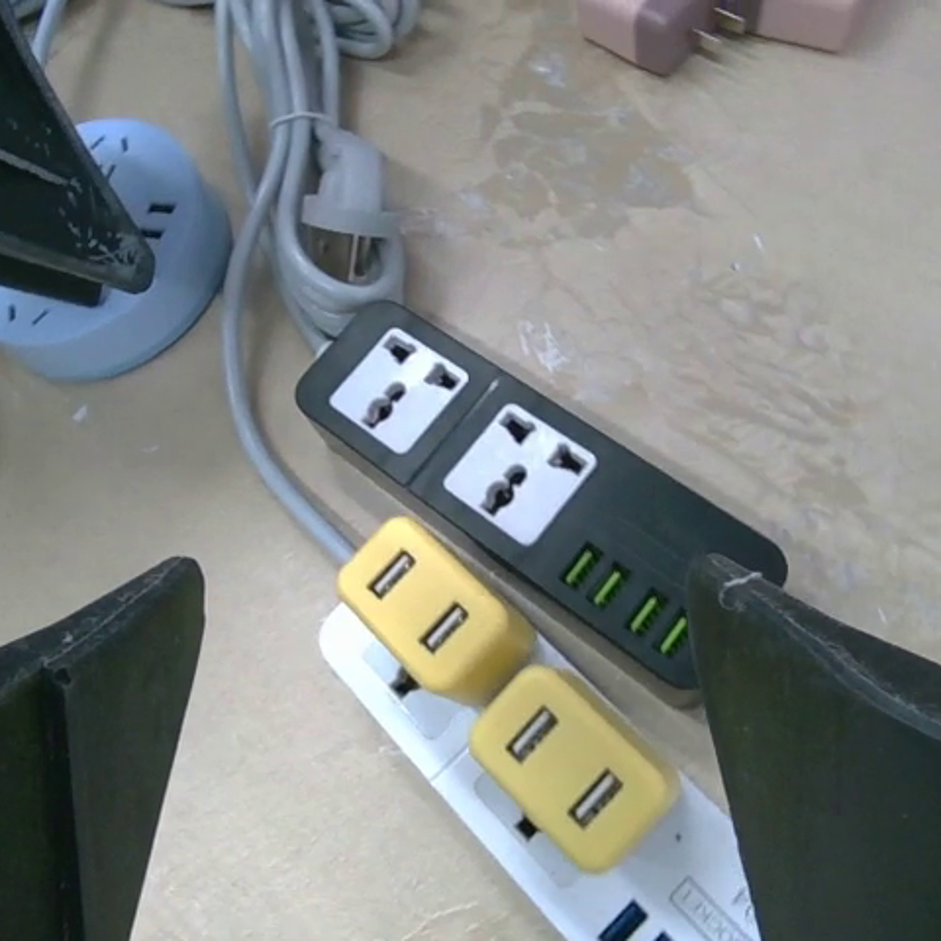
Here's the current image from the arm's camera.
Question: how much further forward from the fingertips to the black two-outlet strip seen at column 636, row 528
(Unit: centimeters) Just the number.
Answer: 5.7

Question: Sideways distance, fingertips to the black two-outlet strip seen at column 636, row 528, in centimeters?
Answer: right by 5.2

